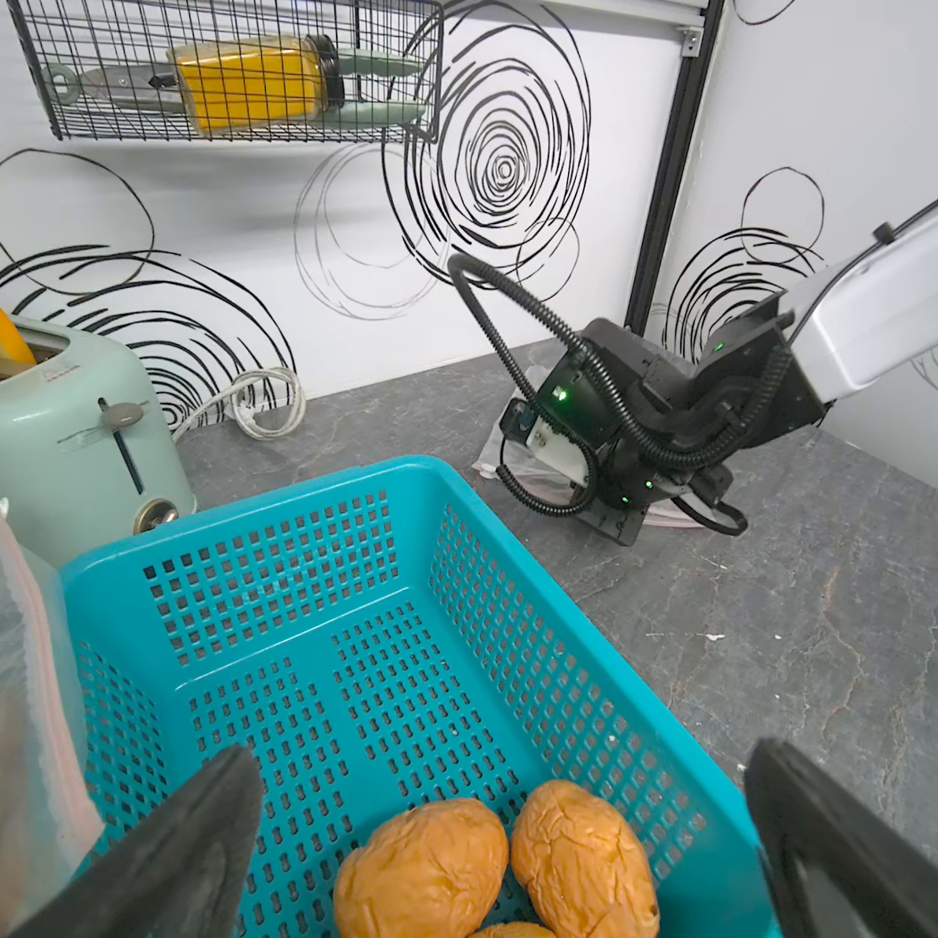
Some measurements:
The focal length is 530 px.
- my fingertips and the teal basket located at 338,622, less than 60 centimetres apart? Answer yes or no.
- Yes.
- Are my finger tips less than 34 centimetres off from the potato located at 579,856? Answer yes or no.
- Yes.
